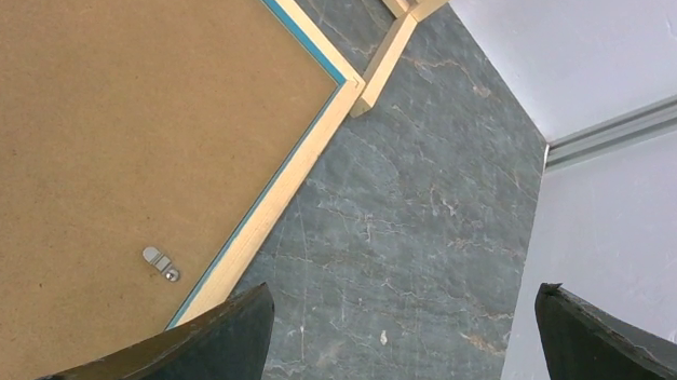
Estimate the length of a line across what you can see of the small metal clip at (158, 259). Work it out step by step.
Physical span ≈ 2.3 cm
Endpoints: (145, 248), (178, 277)
Span in pixels = √((178 - 145)² + (277 - 248)²) = 44 px
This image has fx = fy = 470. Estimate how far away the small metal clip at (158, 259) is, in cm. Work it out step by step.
Distance from the camera = focal length · physical span / span in pixels = 470 · 2.3 / 44 = 24.6 cm
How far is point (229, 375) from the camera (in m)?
0.112
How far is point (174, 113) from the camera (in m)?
0.265
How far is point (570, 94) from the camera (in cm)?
58.6
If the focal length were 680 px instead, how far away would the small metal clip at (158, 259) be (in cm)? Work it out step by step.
Distance from the camera = focal length · physical span / span in pixels = 680 · 2.3 / 44 = 35.5 cm
